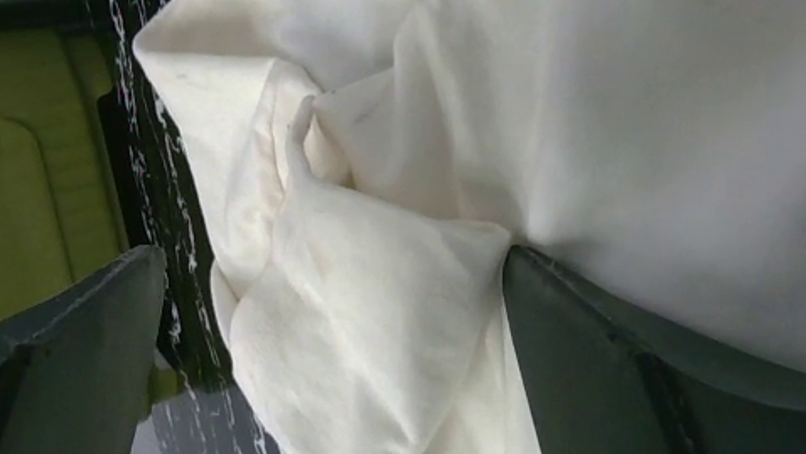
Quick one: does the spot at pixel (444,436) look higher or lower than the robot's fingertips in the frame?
lower
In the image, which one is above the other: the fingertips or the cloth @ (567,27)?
the cloth @ (567,27)
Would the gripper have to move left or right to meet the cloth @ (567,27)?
right
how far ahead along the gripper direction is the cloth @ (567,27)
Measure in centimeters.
1.6 centimeters
